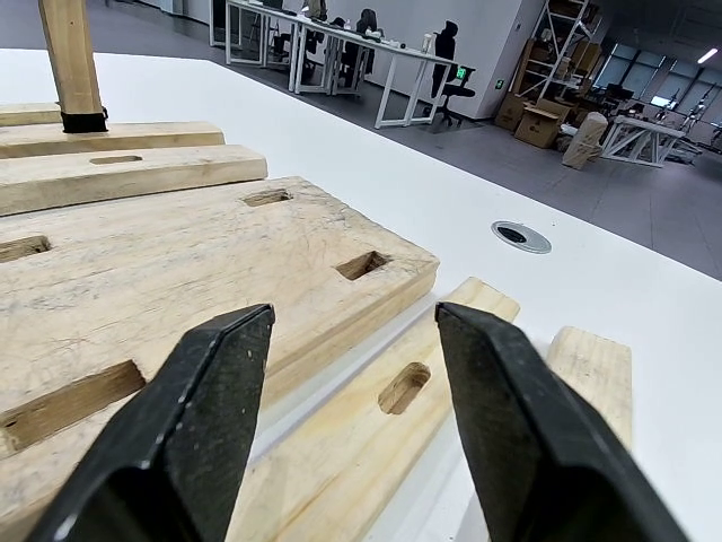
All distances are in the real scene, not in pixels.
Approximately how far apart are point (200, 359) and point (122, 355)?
0.230 feet

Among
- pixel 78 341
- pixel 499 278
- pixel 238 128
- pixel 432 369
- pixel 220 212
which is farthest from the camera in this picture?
pixel 238 128

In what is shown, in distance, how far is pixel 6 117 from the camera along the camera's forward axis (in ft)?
0.900

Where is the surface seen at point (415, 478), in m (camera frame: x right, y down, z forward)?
(0.022, 0.070, 0.129)

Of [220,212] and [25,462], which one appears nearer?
[25,462]

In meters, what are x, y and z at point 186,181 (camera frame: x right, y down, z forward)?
(-0.127, -0.082, 0.254)

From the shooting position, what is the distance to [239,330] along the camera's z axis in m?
0.080

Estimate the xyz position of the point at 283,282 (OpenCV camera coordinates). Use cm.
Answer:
(-3.5, -0.4, 16.3)

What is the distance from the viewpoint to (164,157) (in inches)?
9.88

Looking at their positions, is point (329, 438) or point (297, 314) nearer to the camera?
point (329, 438)

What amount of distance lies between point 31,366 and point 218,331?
0.078 meters

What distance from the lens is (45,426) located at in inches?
4.06

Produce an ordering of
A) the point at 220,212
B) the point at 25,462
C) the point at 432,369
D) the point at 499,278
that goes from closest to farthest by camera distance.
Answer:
the point at 25,462, the point at 432,369, the point at 220,212, the point at 499,278

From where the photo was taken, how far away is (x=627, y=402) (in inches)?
6.16

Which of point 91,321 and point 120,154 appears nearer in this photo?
point 91,321

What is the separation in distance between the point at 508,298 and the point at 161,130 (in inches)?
12.58

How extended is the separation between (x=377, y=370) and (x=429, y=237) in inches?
7.09

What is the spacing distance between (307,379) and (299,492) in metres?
0.055

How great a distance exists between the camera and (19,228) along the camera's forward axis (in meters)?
0.155

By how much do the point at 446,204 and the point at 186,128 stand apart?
0.860 ft

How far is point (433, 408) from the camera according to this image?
13.3 cm

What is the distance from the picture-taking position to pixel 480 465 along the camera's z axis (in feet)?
0.238

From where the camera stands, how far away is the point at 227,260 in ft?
0.551
